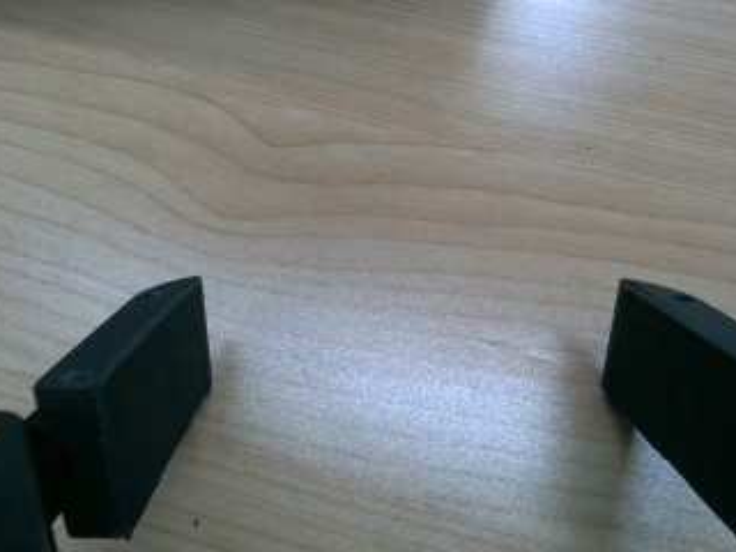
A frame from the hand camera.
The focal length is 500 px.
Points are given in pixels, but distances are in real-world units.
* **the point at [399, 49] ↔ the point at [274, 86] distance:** 4.0 centimeters
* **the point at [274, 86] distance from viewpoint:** 14.5 centimeters
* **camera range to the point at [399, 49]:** 15.3 centimeters
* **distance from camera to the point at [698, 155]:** 13.5 centimeters
